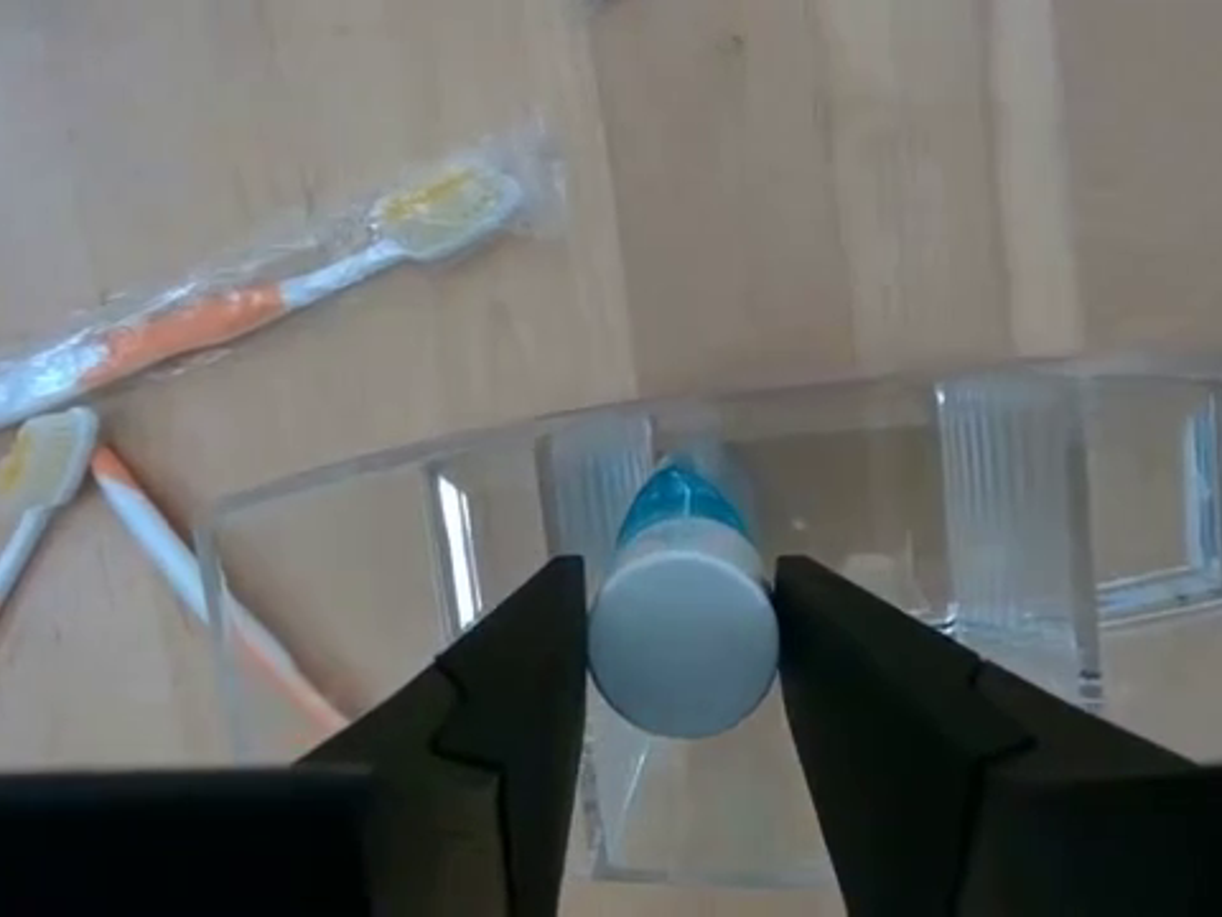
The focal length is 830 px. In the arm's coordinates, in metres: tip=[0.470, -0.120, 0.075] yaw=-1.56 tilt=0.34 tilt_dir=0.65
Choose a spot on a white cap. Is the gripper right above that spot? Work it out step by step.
White cap: pixel (683, 635)
Spot straight below the gripper: (692, 592)
Offset right in the picture ≈ 0.001 m
Offset up in the picture ≈ 0.000 m
Picture right, in the arm's axes = (cos(yaw), sin(yaw)) = (cos(-1.56), sin(-1.56)) = (0.011, -1.000)
Picture up, in the arm's axes = (-sin(yaw), cos(yaw)) = (1.000, 0.011)
Move = offset right * picture right + offset up * picture up = 0.001 * (0.011, -1.000) + 0.000 * (1.000, 0.011) = (0.000, -0.001) m
New position = tip + move = (0.470, -0.120) + (0.000, -0.001) = (0.470, -0.121) m
Distance to move = sqrt(0.000^2 + (-0.001)^2) = 0.001 m
Lined up (within 0.02 m)? 0.001 < 0.02, so yes
